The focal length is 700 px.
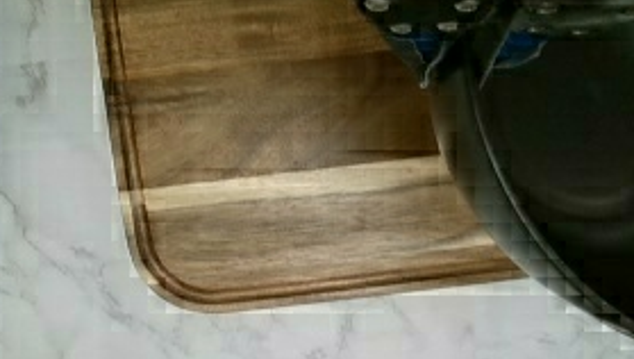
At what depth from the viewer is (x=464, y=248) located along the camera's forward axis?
1.552 ft

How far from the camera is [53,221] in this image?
1.571 feet

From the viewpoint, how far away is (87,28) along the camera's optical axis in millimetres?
473

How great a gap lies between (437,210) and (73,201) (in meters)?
0.247

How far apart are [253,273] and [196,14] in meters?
0.175

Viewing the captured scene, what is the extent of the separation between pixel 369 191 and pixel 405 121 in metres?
0.053

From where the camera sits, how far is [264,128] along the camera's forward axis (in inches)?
18.34

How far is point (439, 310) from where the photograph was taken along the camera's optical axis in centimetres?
48.8

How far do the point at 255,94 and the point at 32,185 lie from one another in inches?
6.49

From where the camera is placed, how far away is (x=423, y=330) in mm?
488

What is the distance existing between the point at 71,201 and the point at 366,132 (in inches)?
8.12

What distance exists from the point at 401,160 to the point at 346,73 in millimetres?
68

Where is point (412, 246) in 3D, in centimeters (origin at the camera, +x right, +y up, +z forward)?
(6.4, -4.5, 47.2)

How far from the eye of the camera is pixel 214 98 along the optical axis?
0.464 metres

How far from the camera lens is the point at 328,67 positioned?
1.527ft

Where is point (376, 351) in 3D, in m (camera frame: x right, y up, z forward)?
(0.041, -0.120, 0.488)

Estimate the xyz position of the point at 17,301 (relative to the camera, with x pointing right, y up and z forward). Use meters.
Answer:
(-0.207, -0.084, 0.481)

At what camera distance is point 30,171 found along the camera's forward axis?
47.7 cm
